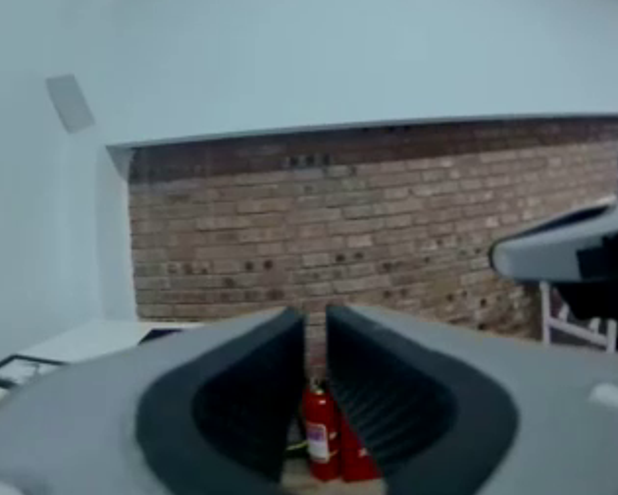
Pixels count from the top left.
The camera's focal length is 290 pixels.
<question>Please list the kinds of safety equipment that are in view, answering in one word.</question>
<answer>Extinguisher</answer>
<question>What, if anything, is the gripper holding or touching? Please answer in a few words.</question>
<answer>Nothing; the gripper is empty.</answer>
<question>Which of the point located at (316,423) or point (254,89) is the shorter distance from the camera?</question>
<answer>point (254,89)</answer>
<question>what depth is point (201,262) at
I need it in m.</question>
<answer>1.099</answer>
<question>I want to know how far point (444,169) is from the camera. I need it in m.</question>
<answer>1.109</answer>
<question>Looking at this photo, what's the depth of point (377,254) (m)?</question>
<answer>1.137</answer>
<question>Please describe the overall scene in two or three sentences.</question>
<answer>The photo shows an indoor space with pale walls and a large recessed section of exposed brick. Two grey and black gripper fingers dominate the foreground, and red fire safety equipment is visible between them. A white surface stands at the left, and part of a white slatted object is visible at the right.</answer>
